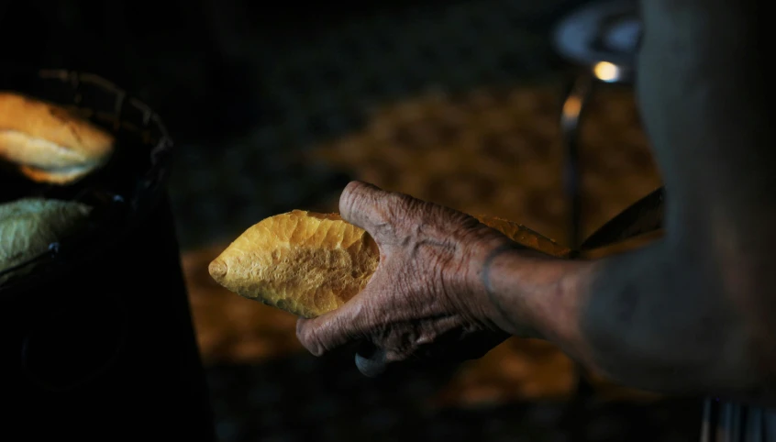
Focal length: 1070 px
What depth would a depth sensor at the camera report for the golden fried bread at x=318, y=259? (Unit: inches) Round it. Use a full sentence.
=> The distance from the camera to the golden fried bread at x=318, y=259 is 24 in.
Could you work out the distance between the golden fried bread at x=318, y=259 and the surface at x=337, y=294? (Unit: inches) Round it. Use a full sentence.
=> A straight line from the golden fried bread at x=318, y=259 to the surface at x=337, y=294 would be 1 in long.
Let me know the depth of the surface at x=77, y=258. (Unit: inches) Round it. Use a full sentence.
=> The surface at x=77, y=258 sits 27 in from the camera.
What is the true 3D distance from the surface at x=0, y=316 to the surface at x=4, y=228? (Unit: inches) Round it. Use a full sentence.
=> Taking depth into account, the surface at x=0, y=316 and the surface at x=4, y=228 are 2 in apart.
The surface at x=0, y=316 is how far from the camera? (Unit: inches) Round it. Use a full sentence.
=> From where the picture was taken, the surface at x=0, y=316 is about 26 in away.
